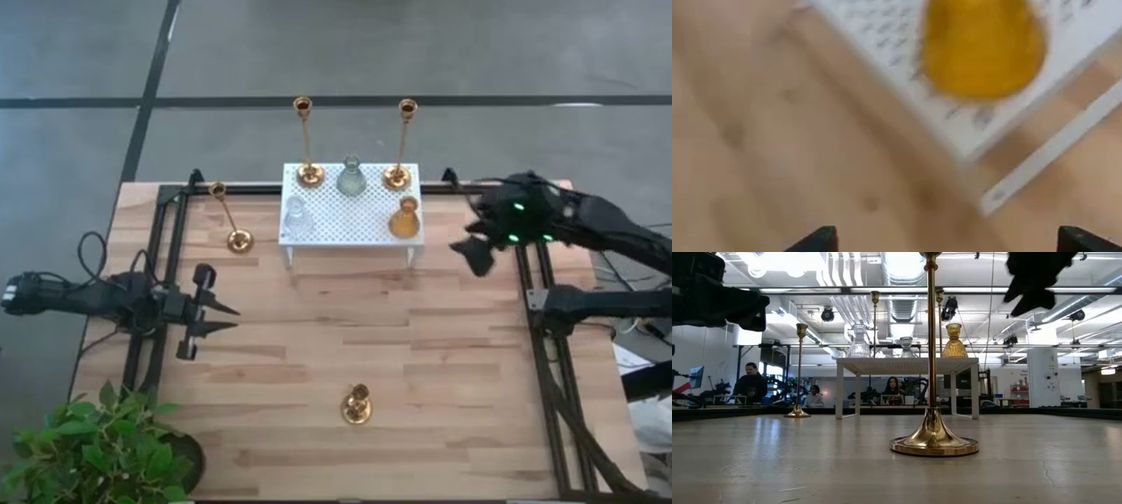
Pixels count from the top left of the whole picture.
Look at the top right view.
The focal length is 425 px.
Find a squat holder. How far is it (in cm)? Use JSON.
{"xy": [983, 28], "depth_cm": 19.1}
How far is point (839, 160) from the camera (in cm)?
38.3
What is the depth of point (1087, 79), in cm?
35.7
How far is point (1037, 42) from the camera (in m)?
0.207
